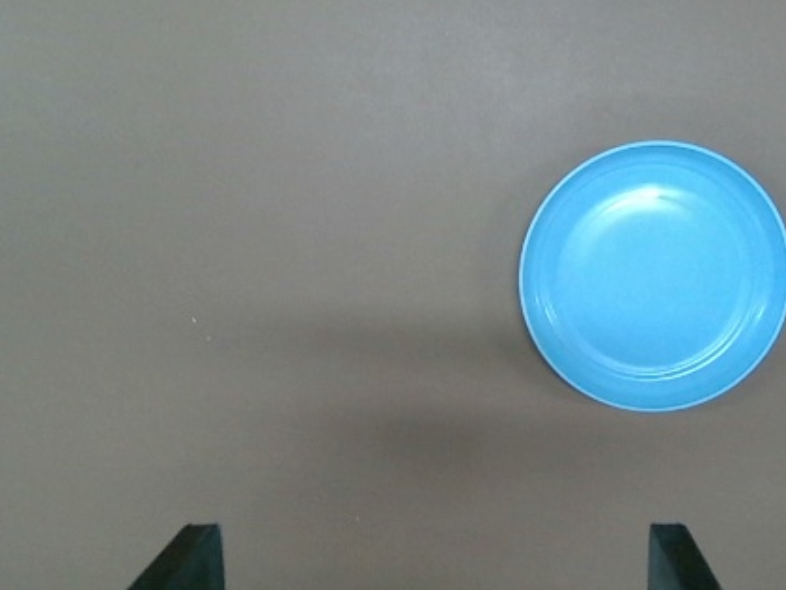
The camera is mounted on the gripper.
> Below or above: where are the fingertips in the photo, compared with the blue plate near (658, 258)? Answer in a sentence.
In the photo, the fingertips are below the blue plate near (658, 258).
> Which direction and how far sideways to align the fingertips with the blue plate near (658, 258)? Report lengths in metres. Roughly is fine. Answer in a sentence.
The off-center distance of the blue plate near (658, 258) from the gripper centerline is 0.14m right.
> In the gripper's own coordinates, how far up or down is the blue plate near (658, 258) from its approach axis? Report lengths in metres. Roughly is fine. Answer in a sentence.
The up/down offset of the blue plate near (658, 258) from the tool axis, in the gripper frame, is 0.04m up.
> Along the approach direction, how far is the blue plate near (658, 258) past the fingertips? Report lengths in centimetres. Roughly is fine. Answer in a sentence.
The fingertips would come level with the blue plate near (658, 258) after a forward move of 37cm.
